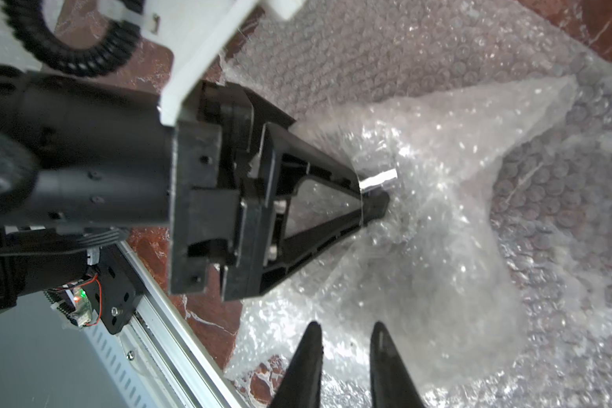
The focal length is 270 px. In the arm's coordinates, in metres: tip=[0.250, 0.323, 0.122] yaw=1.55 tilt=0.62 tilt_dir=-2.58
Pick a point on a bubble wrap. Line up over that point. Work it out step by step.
Bubble wrap: pixel (610, 203)
Spot straight below the gripper: (363, 308)
Offset right in the picture ≈ 0.124 m
Offset up in the picture ≈ 0.043 m
Picture right, in the arm's axes = (cos(yaw), sin(yaw)) = (cos(1.55), sin(1.55)) = (0.021, 1.000)
Picture up, in the arm's axes = (-sin(yaw), cos(yaw)) = (-1.000, 0.021)
Move = offset right * picture right + offset up * picture up = 0.124 * (0.021, 1.000) + 0.043 * (-1.000, 0.021) = (-0.040, 0.125) m
New position = tip + move = (0.250, 0.323) + (-0.040, 0.125) = (0.210, 0.448) m
Distance to move = sqrt((-0.040)^2 + 0.125^2) = 0.131 m
Already lined up (within 0.02 m)? 0.131 >= 0.02, so no
